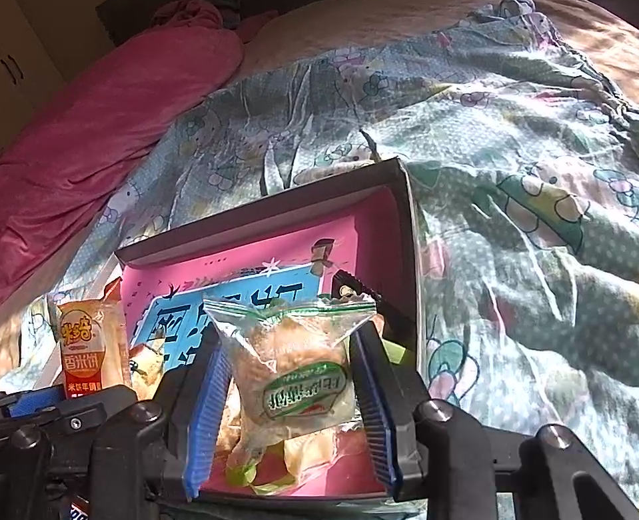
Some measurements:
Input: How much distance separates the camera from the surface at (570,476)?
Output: About 6.0cm.
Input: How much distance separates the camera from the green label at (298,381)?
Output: About 11.3cm.
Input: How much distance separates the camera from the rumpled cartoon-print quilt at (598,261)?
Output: About 17.9cm.
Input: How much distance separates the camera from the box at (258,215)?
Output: About 33.6cm.
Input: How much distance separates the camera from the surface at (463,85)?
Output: About 40.5cm.
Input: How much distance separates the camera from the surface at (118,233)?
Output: About 51.5cm.
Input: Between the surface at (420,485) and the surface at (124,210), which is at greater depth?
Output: The surface at (124,210).
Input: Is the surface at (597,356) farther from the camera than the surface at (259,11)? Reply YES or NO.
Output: NO.
